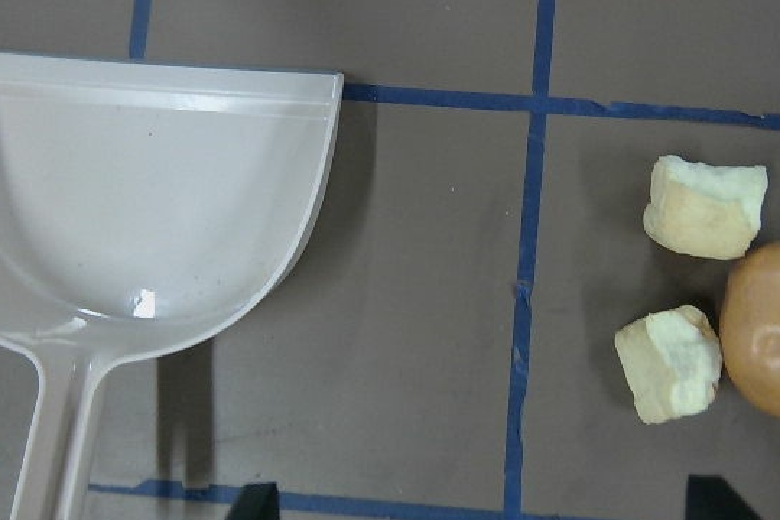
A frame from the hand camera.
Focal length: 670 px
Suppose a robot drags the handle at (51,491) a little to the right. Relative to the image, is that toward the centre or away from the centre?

toward the centre

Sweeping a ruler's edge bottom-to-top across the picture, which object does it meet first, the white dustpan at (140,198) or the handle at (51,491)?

the handle

